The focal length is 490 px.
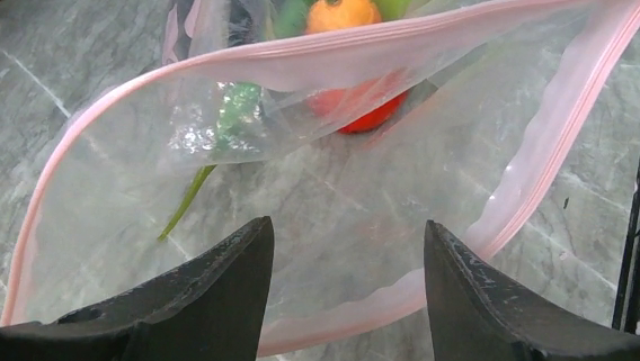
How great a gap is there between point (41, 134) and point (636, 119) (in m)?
0.343

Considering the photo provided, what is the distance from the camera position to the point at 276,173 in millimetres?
265

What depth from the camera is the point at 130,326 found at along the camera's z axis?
6.9 centimetres

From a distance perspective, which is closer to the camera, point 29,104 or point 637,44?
point 637,44

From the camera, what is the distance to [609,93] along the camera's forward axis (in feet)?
0.843

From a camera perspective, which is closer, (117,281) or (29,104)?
(117,281)

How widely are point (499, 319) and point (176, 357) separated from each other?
5.1cm

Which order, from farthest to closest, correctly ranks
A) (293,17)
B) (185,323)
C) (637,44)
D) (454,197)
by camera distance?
(637,44)
(454,197)
(293,17)
(185,323)

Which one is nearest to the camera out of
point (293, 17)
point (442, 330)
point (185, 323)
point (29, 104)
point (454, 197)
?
point (185, 323)

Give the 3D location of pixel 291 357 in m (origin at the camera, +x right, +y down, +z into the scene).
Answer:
(-0.012, 0.077, 0.216)

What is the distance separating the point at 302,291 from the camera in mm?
229

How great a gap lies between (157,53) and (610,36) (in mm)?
277

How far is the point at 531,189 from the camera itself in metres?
0.138

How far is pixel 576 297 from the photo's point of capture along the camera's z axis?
20.7 centimetres

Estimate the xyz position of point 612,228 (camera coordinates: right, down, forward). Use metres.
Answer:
(0.140, 0.023, 0.219)

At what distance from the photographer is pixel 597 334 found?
0.064 meters

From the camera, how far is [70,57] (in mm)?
338

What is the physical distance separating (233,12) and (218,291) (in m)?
0.135

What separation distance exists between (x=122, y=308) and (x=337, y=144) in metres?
0.194

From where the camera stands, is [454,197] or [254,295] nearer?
[254,295]

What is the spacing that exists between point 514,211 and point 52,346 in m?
0.127

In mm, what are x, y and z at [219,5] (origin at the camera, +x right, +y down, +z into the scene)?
(-40, -70, 197)

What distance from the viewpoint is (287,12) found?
21.0cm
